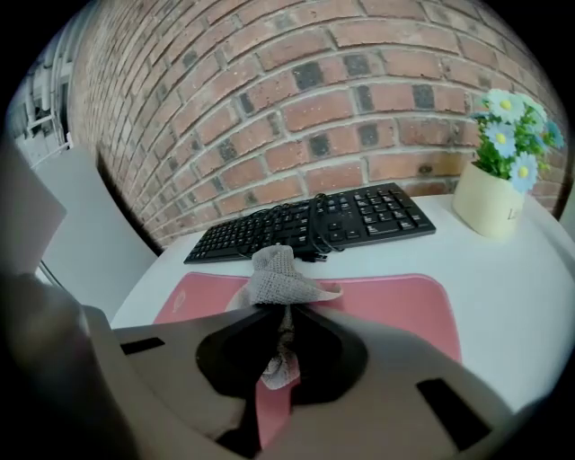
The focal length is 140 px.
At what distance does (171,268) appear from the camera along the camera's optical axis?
0.297m

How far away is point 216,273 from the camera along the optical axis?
0.695 feet

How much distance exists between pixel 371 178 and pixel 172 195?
1.827 ft

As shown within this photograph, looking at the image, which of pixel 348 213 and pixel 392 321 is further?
pixel 348 213

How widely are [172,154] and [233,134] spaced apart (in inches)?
8.23

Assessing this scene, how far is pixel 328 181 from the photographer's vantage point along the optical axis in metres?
0.241

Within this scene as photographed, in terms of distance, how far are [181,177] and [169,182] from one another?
0.073 metres

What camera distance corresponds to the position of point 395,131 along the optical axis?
15.3 centimetres

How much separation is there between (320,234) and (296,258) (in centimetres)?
4.6

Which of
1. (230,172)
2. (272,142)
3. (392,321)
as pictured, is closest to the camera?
(392,321)

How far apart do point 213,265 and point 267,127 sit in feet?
0.888

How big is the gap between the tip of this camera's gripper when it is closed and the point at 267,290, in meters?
0.016

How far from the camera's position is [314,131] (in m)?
0.191

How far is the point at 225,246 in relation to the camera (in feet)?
0.760

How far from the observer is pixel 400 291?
9.8cm

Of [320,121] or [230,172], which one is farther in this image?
[230,172]

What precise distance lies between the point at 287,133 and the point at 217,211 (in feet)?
0.905

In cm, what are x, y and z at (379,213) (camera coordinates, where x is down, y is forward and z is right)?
(-2.6, 15.2, 11.6)

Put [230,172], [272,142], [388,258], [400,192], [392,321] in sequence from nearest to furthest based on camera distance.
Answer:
[392,321] → [388,258] → [400,192] → [272,142] → [230,172]

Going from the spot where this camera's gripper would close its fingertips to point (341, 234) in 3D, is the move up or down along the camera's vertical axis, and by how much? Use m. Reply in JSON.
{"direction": "up", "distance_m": 0.052}

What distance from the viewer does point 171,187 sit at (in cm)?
33.6

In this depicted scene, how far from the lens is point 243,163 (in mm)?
254

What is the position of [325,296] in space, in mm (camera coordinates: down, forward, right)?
(51, 102, 30)

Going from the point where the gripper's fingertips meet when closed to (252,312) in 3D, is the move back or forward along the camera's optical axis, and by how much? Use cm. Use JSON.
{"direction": "back", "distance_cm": 2.4}

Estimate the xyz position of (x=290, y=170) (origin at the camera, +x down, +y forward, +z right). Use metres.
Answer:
(-0.122, 0.245, 0.004)

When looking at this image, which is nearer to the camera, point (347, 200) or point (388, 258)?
point (388, 258)

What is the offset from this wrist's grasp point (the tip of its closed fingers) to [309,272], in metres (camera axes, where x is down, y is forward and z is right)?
(-0.007, 0.048, 0.031)
